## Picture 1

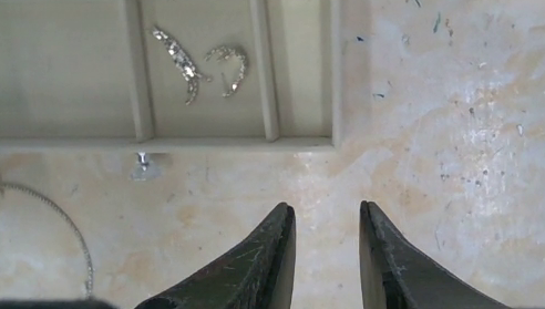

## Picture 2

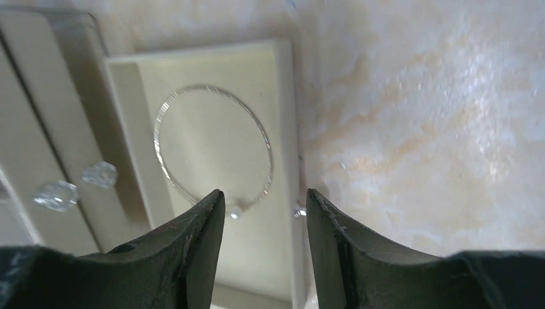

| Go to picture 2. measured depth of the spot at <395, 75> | 16.1 cm |
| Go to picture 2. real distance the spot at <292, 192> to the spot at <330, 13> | 12.5 cm |
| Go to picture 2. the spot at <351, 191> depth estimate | 19.8 cm |
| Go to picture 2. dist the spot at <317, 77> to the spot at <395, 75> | 4.6 cm |
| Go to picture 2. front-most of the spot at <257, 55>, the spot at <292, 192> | the spot at <257, 55> |
